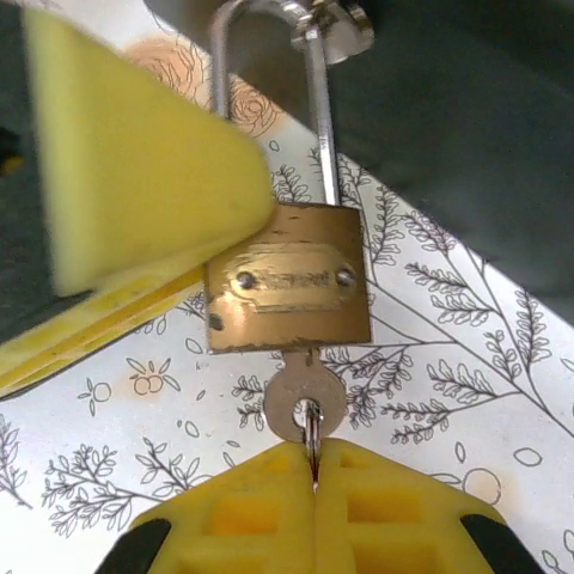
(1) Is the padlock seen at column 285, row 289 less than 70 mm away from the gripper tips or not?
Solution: yes
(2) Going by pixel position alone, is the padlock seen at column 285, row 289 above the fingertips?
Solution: Yes.
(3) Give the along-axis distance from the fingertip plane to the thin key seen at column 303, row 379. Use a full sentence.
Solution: Along where the gripper points, the separation between its tips and the thin key seen at column 303, row 379 is 0.9 cm.
